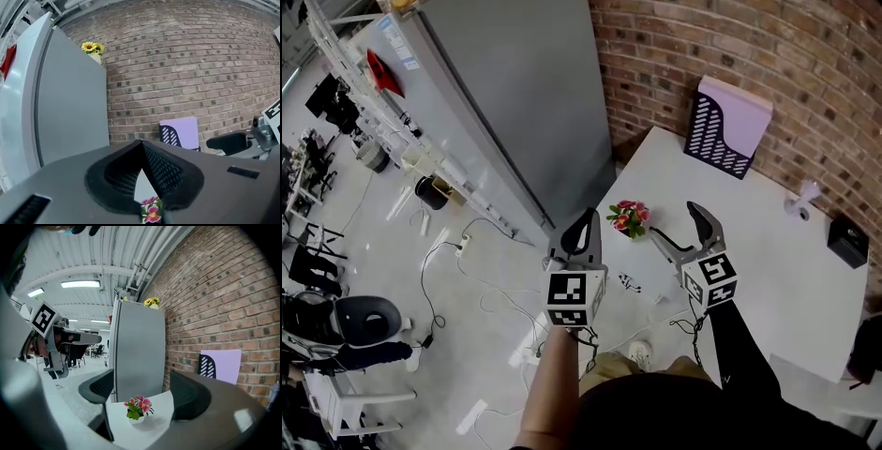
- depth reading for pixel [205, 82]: 65 centimeters
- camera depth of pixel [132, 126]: 76 centimeters
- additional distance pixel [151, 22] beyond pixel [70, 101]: 32 centimeters
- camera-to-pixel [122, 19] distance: 75 centimeters
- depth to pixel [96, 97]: 58 centimeters
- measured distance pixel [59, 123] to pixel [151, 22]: 108 centimeters
